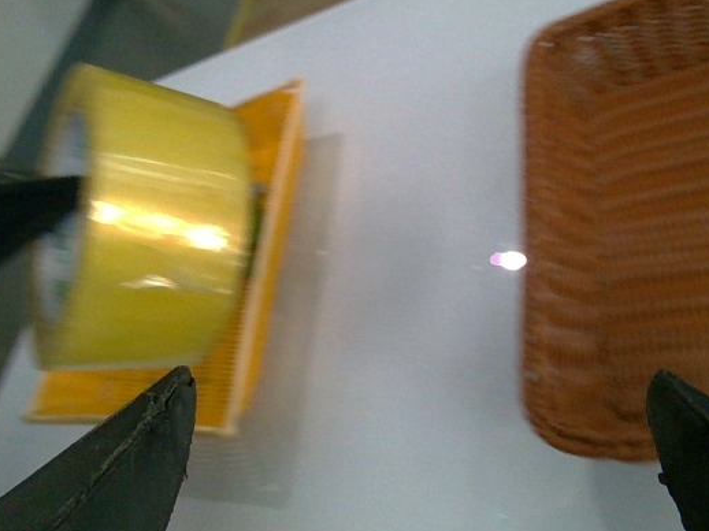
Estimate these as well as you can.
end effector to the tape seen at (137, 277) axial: 2.3 inches
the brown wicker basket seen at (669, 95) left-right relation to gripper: right
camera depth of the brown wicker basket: 16.6 inches
